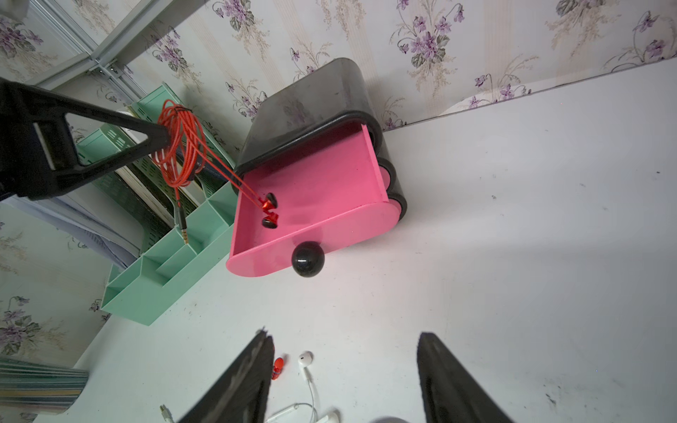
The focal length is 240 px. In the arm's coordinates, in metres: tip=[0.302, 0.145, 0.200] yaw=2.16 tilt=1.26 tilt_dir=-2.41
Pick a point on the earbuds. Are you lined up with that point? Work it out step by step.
Earbuds: pixel (270, 201)
Spot straight below the gripper: (428, 409)
Gap right in the picture: about -0.115 m
Gap up in the picture: about 0.172 m
Picture right, in the arm's axes = (cos(yaw), sin(yaw)) = (cos(2.16), sin(2.16)) = (-0.556, 0.831)
Picture up, in the arm's axes = (-sin(yaw), cos(yaw)) = (-0.831, -0.556)
Move = gap right * picture right + gap up * picture up = -0.115 * (-0.556, 0.831) + 0.172 * (-0.831, -0.556) = (-0.079, -0.191) m
New position = tip + move = (0.302, 0.145) + (-0.079, -0.191) = (0.223, -0.046) m
Distance to move = sqrt((-0.079)^2 + (-0.191)^2) = 0.207 m
Lined up (within 0.02 m)? 0.207 >= 0.02, so no
